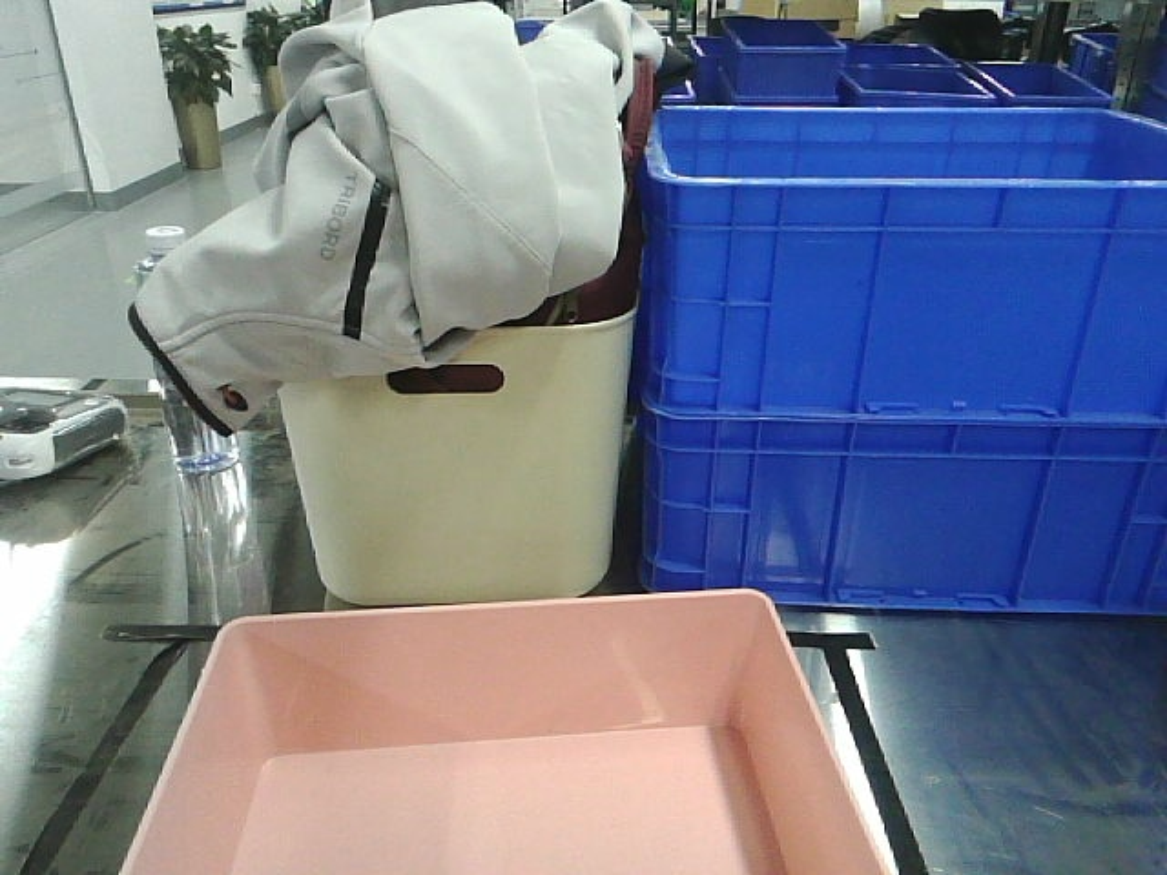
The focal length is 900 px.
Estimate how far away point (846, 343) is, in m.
0.59
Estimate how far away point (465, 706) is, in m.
0.56
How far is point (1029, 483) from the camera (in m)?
0.64
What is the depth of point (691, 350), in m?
0.60
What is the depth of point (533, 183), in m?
0.49
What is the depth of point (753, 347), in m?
0.60
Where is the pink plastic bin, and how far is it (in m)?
(684, 726), 0.574 m
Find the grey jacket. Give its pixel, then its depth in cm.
(425, 177), 45.9 cm
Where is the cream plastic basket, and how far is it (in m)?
(489, 469), 0.626 m
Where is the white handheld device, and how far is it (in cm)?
(44, 431), 82.8 cm
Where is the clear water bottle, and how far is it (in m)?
(203, 447), 0.870 m
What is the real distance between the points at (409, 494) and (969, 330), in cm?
39.5
